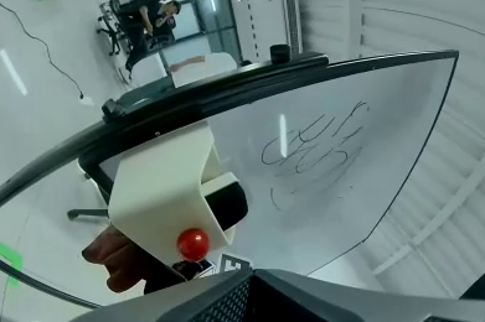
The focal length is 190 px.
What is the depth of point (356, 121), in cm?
32.5
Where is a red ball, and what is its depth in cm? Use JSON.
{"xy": [190, 243], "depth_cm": 16.0}
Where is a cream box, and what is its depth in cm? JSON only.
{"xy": [168, 188], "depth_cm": 14.4}
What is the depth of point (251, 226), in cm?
41.6
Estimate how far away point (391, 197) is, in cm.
79.2
